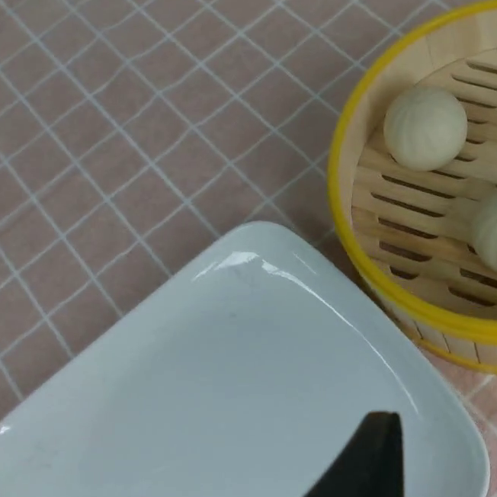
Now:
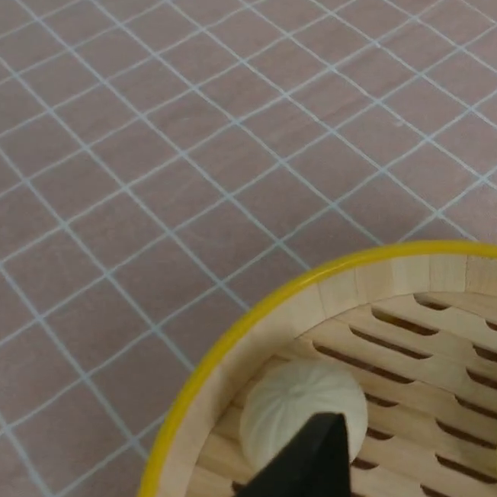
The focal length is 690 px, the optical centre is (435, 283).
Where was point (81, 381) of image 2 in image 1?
[273, 133]
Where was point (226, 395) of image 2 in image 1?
[371, 119]
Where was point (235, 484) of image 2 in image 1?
[383, 175]
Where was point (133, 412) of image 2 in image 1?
[309, 149]
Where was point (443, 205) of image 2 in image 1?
out of view
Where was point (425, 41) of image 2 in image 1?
out of view
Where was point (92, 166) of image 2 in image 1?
out of view
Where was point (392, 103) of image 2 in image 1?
out of view
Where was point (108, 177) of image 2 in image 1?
out of view
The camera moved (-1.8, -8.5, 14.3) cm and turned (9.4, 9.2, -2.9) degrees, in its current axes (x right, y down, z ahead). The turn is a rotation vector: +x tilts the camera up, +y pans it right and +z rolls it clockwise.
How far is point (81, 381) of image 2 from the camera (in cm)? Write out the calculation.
Same point in image 1: (273, 133)
Lens distortion: small
Corrected for the turn = (273, 133) rotated by (-9.4, -9.2, 2.9) degrees = (161, 233)
Disparity in y = 233 - 381 = -148 px
Pixels from centre = 233 - 283 = -50 px
Depth = (focal length * move down - pixels from centre * move ahead) / disparity = (690 * (-8.5) - (-50) * 14.3) / (-148) = (-5865 - (-715)) / (-148) = -5150 / (-148) = 34.8 cm
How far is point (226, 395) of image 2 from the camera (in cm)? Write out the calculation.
Same point in image 1: (371, 119)
Lens distortion: small
Corrected for the turn = (371, 119) rotated by (-9.4, -9.2, 2.9) degrees = (265, 227)
Disparity in y = 227 - 395 = -168 px
Pixels from centre = 227 - 283 = -56 px
Depth = (focal length * move down - pixels from centre * move ahead) / disparity = (690 * (-8.5) - (-56) * 14.3) / (-168) = (-5865 - (-800.8)) / (-168) = -5064.2 / (-168) = 30.1 cm
